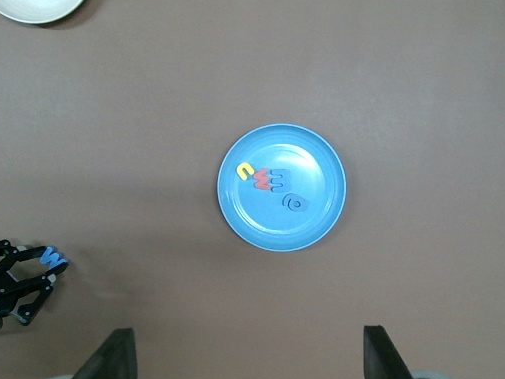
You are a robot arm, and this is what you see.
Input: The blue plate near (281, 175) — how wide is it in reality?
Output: Maybe 19.6 centimeters.
